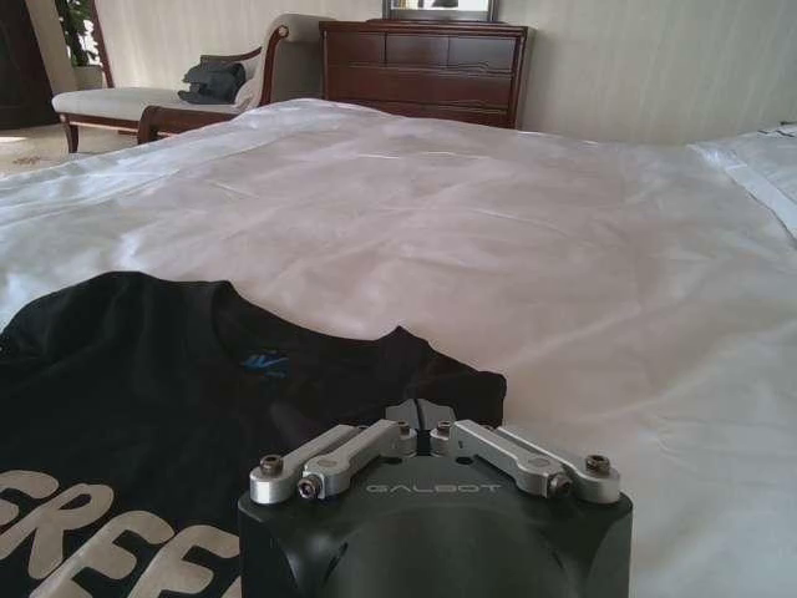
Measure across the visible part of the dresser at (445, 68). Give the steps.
Physical size ≈ 114.3 cm
Edges: (324, 54), (523, 78)
Apparent size = √((523 - 324)² + (78 - 54)²) = 200 px
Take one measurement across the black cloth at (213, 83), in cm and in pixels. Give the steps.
Physical size ≈ 36.0 cm
Edges: (187, 83), (243, 83)
Apparent size = 243 - 187 = 56 px
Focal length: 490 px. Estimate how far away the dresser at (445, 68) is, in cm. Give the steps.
Distance = focal length · physical size / apparent size = 490 · 114.3 / 200 = 280.0 cm
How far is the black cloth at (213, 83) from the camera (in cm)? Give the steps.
Distance = focal length · physical size / apparent size = 490 · 36.0 / 56 = 315.0 cm
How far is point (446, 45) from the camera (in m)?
2.59
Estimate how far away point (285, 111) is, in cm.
129.1
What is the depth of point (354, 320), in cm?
41.1
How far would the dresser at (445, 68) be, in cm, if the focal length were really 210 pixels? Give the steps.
Distance = focal length · physical size / apparent size = 210 · 114.3 / 200 = 120.0 cm
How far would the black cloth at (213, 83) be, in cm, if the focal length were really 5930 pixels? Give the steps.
Distance = focal length · physical size / apparent size = 5930 · 36.0 / 56 = 3812.1 cm
